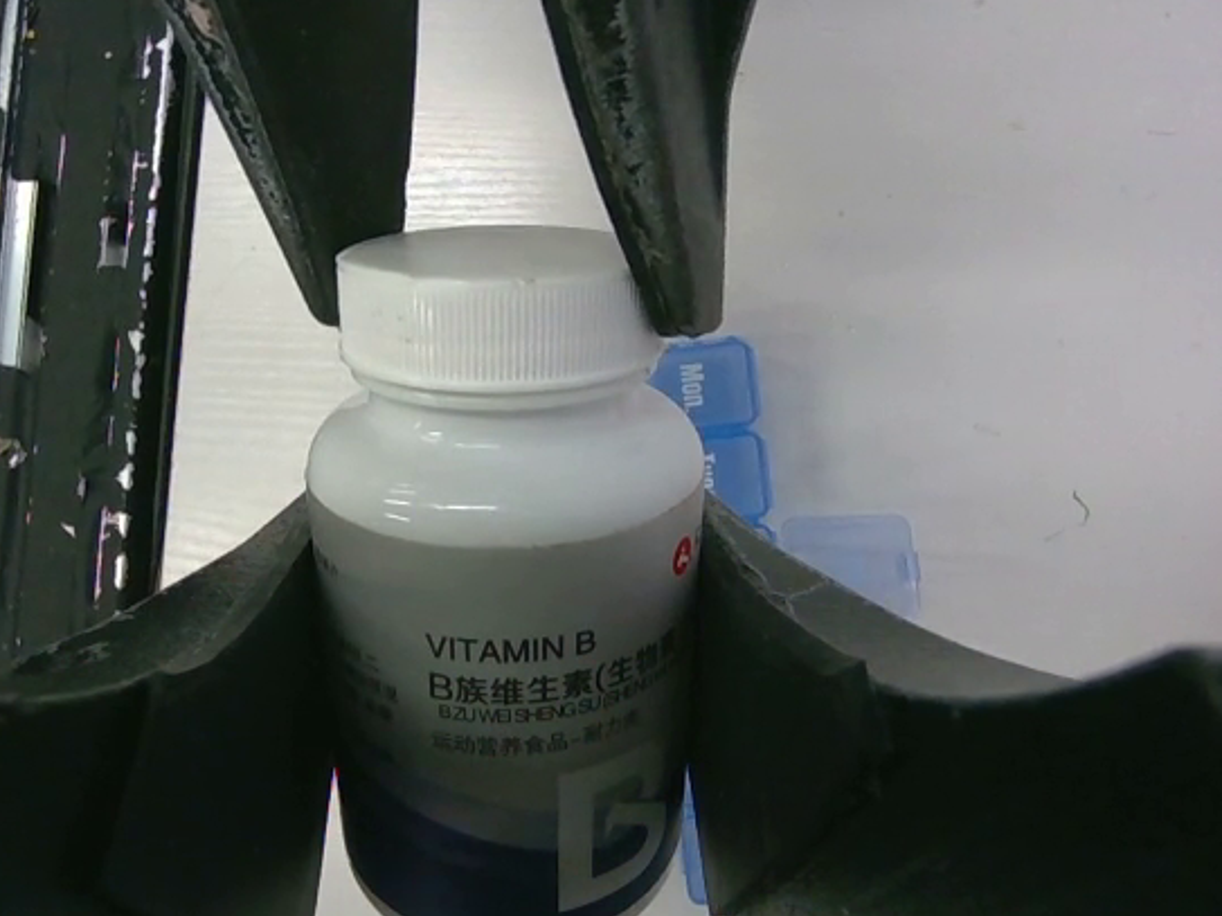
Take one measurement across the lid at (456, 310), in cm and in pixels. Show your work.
Real size ≈ 3.3 cm
Opposite edges: (341, 314), (641, 305)
Apparent size = √((641 - 341)² + (314 - 305)²) = 300 px
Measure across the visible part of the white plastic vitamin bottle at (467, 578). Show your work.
Real size ≈ 4.4 cm
Opposite edges: (320, 578), (694, 578)
Apparent size = 694 - 320 = 374 px
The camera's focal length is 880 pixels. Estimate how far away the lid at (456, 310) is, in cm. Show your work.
Depth = focal length · real size / apparent size = 880 · 3.3 / 300 = 9.7 cm
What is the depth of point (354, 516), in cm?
9.7
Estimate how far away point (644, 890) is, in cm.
11.2
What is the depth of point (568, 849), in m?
0.102
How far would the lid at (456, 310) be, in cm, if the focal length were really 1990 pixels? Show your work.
Depth = focal length · real size / apparent size = 1990 · 3.3 / 300 = 21.9 cm
